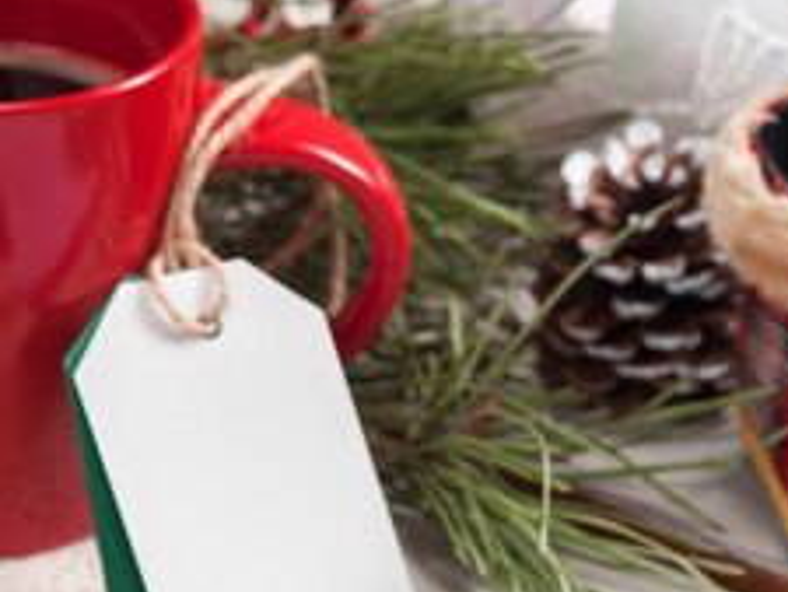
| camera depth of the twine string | 80.5 cm |
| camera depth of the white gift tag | 80.4 cm |
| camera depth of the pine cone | 87.9 cm |
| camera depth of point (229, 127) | 80.7 cm |
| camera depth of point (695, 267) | 88.5 cm |
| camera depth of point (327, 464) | 81.1 cm |
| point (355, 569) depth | 81.4 cm |
